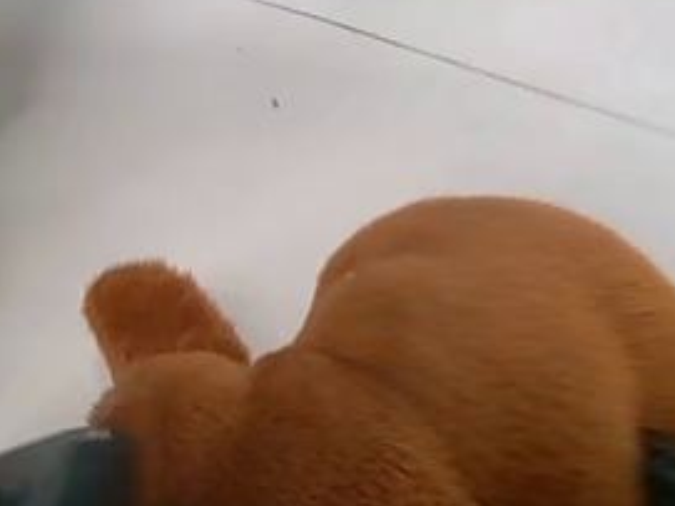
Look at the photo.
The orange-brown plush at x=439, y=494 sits 7.9 cm from the camera.
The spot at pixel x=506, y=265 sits 10.1 cm from the camera.
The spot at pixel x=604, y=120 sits 22.2 cm from the camera.
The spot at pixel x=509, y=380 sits 8.7 cm from the camera.
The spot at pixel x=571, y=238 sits 10.7 cm from the camera.
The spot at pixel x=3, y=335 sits 15.1 cm from the camera.
